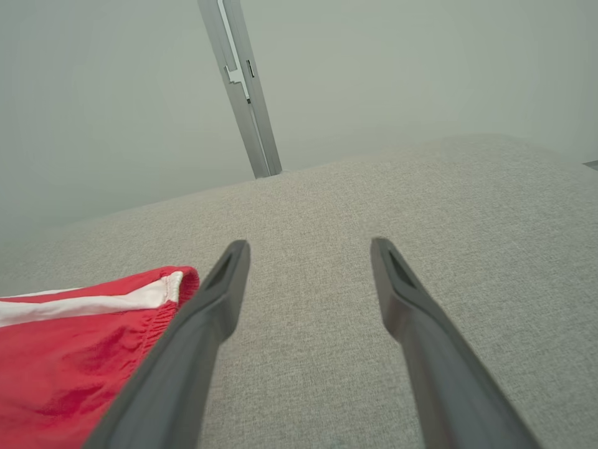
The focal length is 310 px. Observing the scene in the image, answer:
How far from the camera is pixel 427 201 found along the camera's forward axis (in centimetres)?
32.5

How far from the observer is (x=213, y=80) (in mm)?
658

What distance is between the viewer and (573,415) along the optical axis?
0.154 meters

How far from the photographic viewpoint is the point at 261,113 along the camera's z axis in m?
0.710

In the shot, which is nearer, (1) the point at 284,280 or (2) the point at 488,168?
(1) the point at 284,280

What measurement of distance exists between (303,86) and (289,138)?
121 mm

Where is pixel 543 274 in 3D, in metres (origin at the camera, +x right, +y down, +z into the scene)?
(0.182, 0.038, 0.224)

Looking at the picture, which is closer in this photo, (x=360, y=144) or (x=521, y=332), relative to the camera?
(x=521, y=332)

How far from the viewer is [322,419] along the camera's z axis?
177 mm

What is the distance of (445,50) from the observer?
664 mm

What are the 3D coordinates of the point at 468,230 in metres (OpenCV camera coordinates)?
(0.155, 0.006, 0.277)

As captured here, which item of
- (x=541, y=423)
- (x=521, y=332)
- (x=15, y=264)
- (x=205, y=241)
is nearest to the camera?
(x=541, y=423)

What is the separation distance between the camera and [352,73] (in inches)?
26.66

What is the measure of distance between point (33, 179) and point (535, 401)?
3.258 feet

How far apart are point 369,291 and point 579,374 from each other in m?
0.132

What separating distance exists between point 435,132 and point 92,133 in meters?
0.820

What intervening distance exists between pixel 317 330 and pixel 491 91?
0.777 metres

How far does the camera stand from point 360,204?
13.44 inches

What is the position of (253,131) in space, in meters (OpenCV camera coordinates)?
(-0.107, -0.221, 0.729)

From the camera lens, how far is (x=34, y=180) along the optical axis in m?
0.736

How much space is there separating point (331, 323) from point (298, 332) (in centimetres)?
2.5

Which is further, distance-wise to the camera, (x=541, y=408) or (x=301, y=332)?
(x=301, y=332)

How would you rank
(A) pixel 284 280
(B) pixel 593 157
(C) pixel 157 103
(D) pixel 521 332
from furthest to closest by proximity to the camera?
(B) pixel 593 157, (C) pixel 157 103, (A) pixel 284 280, (D) pixel 521 332
